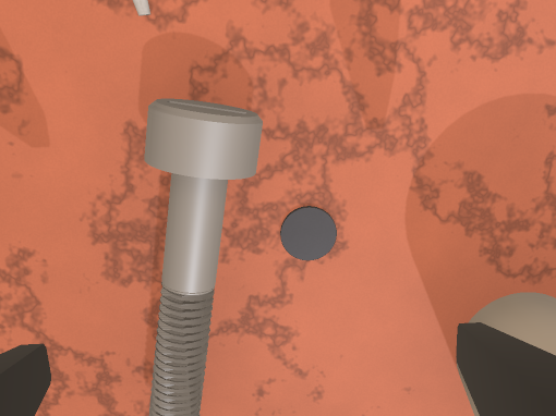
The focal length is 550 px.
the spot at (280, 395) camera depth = 0.239 m
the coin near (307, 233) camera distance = 0.217 m
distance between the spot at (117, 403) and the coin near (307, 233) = 0.112 m
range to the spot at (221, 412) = 0.241 m
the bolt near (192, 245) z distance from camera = 0.190 m
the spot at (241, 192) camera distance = 0.214 m
